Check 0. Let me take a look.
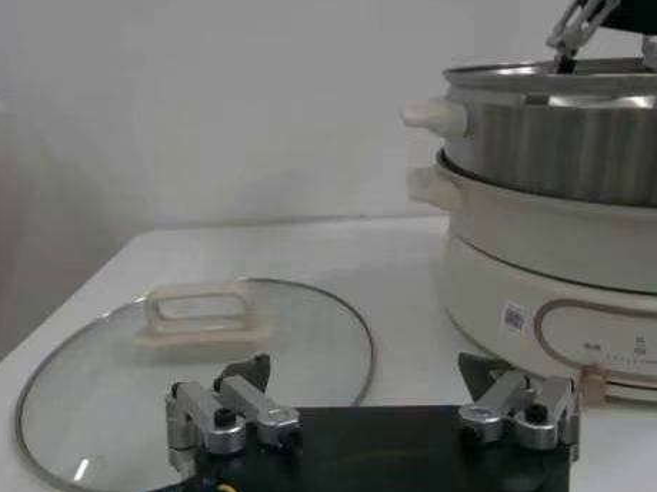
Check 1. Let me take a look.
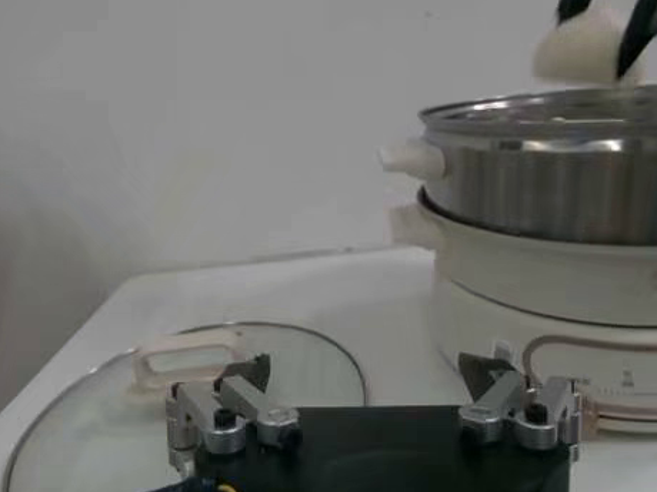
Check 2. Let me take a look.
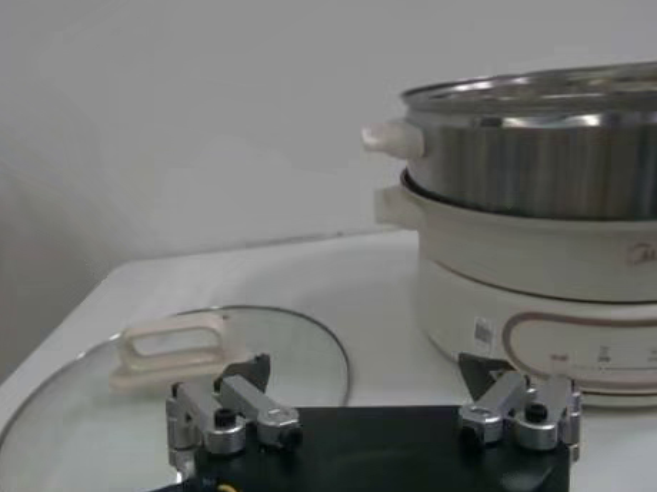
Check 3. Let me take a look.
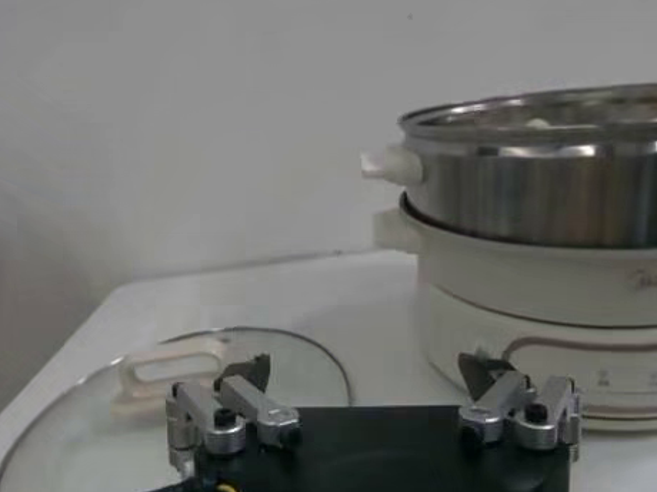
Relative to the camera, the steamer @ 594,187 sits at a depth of 27.0 centimeters.
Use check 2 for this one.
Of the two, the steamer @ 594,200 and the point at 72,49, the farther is the point at 72,49.
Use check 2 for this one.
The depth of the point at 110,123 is 67.0 centimeters.
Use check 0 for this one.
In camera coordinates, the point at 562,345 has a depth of 31.8 centimeters.
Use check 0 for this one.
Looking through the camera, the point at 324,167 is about 70.7 centimeters away.
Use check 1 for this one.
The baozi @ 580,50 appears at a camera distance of 34.7 centimeters.
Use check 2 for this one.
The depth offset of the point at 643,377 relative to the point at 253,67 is -34.9 centimeters.
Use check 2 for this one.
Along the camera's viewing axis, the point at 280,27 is 63.5 centimeters out.
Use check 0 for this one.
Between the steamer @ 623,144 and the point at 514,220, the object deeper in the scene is the point at 514,220.
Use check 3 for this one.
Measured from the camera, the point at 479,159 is 30.4 centimeters away.
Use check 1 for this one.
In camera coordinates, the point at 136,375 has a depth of 38.3 centimeters.
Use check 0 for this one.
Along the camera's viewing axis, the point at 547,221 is 30.3 centimeters out.
